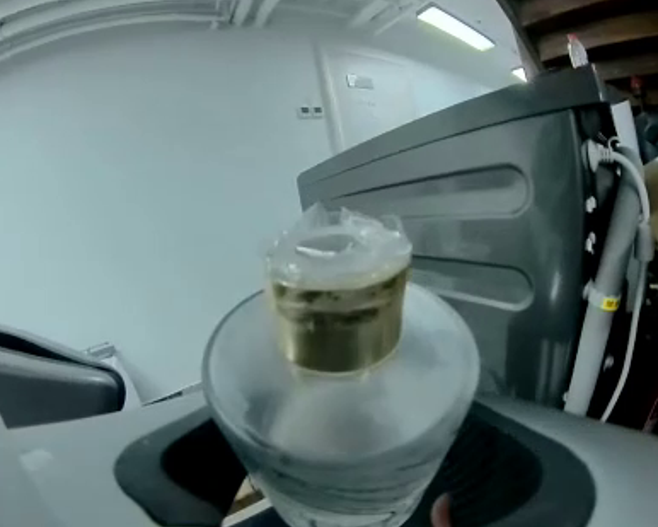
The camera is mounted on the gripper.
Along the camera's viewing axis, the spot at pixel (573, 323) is 0.17 m out.
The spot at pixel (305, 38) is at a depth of 1.74 m.
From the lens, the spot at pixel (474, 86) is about 2.95 m away.
